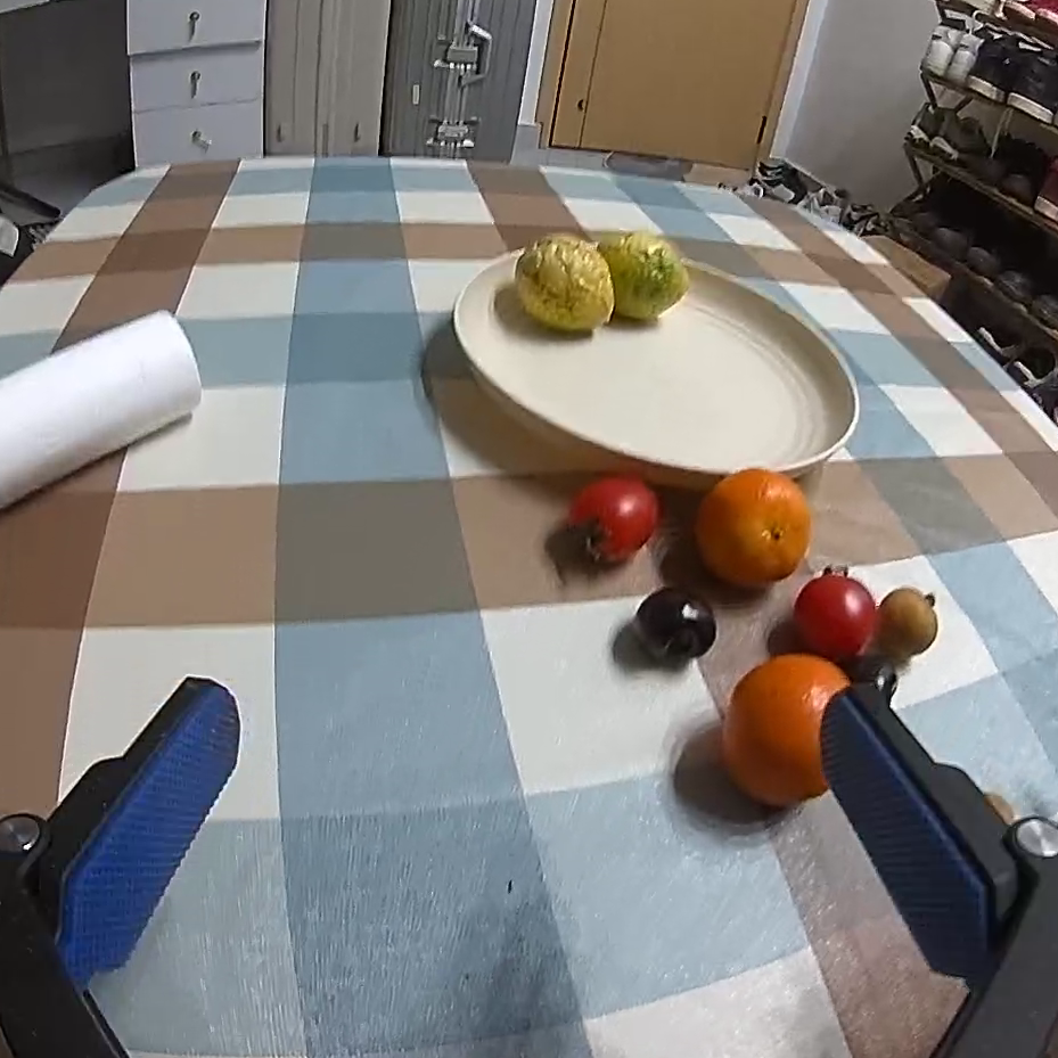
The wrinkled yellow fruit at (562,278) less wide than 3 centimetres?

No.

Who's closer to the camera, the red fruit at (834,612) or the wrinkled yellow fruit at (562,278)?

That would be the red fruit.

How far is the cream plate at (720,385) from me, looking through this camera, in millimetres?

That's 368 millimetres.

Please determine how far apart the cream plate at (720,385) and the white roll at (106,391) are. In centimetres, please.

Estimated: 30.3 centimetres.

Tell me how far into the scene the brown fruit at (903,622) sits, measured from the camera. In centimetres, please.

Roughly 23.8 centimetres.

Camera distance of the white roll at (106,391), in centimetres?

Looks like 25.2 centimetres.

